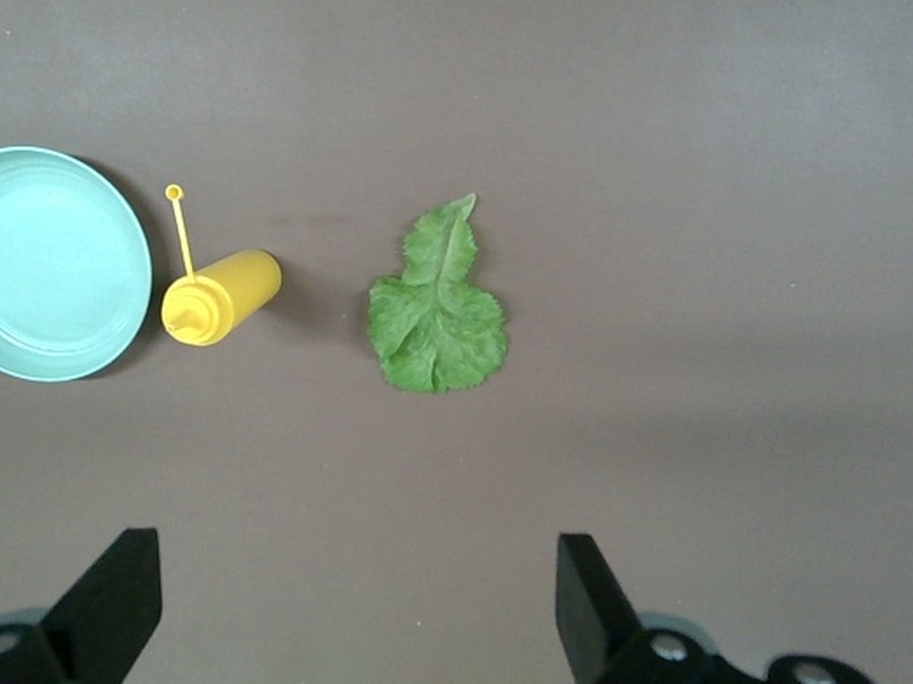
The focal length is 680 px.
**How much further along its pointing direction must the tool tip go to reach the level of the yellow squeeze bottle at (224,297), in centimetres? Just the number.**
28.2

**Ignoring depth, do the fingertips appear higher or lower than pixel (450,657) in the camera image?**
Higher

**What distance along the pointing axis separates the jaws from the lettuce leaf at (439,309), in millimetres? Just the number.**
403

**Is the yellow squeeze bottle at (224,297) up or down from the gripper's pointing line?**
up

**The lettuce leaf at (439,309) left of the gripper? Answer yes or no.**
No

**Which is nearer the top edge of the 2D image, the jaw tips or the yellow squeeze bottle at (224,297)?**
The yellow squeeze bottle at (224,297)

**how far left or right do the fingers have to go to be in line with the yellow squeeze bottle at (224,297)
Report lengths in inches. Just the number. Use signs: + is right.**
-4.2

